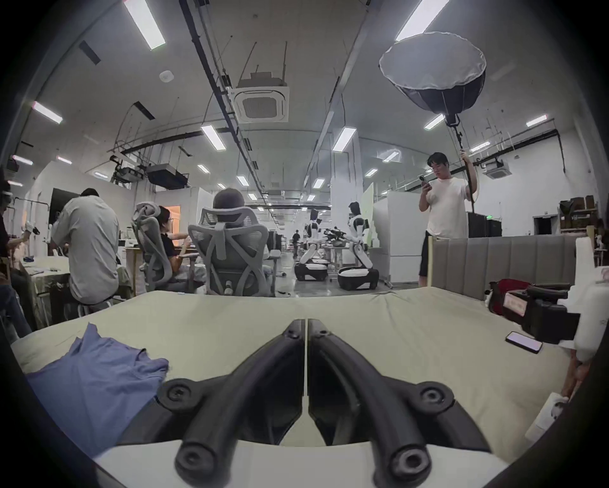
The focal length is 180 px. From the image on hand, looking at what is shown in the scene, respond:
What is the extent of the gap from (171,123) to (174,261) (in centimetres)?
575.7

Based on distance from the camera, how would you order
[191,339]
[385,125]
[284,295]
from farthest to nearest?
1. [385,125]
2. [284,295]
3. [191,339]

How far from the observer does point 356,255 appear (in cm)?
309.6

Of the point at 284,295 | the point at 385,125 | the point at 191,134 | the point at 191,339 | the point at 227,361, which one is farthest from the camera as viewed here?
the point at 385,125

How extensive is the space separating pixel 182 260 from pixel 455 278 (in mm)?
2186

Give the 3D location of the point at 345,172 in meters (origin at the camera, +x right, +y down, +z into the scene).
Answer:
(1.452, -2.554, 6.030)

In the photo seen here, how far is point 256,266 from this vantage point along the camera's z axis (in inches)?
45.09

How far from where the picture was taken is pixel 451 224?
4.192 ft

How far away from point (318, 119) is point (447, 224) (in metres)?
5.568

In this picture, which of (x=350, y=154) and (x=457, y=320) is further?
(x=350, y=154)

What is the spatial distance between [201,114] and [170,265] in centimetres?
518.4

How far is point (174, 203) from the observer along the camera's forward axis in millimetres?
5849

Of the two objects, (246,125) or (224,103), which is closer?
(224,103)

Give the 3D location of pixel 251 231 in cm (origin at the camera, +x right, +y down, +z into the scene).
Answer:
(-30.9, -7.7, 101.2)

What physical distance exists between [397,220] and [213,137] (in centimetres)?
448.7

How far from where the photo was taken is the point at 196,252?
1.439 m

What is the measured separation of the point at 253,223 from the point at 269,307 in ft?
1.585

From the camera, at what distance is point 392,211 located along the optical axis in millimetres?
3012

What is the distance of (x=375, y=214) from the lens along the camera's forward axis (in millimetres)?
3692

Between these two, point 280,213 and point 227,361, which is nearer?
point 227,361

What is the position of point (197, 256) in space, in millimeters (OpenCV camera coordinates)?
(-954, 106, 1418)

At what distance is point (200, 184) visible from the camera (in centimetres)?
689.2

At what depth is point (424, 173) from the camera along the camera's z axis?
23.284 feet
